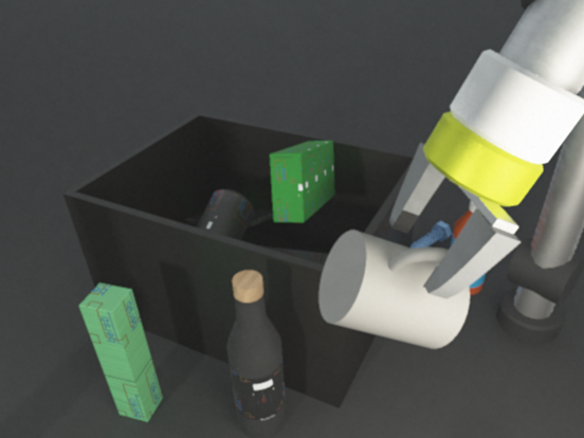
For the bolt at <435, 236> and the box at <122, 349>, which is farther from the camera? Answer in a sentence.
=> Of the bolt at <435, 236> and the box at <122, 349>, the more distant from the viewpoint is the bolt.
distance from camera to the bottle at <255, 361> in meters? Answer in a sentence.
=> From the viewpoint of this photo, the bottle at <255, 361> is 0.536 meters away.
Tell me how far it is between the mug at <388, 291> and the bottle at <255, 361>. Give it in meters. Answer in a sentence.
=> The straight-line distance between the mug at <388, 291> and the bottle at <255, 361> is 0.233 meters.
The surface at <194, 165> and the mug at <388, 291>: which of them is farther from the lens? Answer in a sentence.
=> Depth comparison of the surface at <194, 165> and the mug at <388, 291>: the farther is the surface at <194, 165>.
In terms of distance to the camera, which is greater: the surface at <356, 308> or the surface at <84, 154>? Answer in a sentence.
=> As for the surface at <356, 308> and the surface at <84, 154>, the farther away is the surface at <84, 154>.
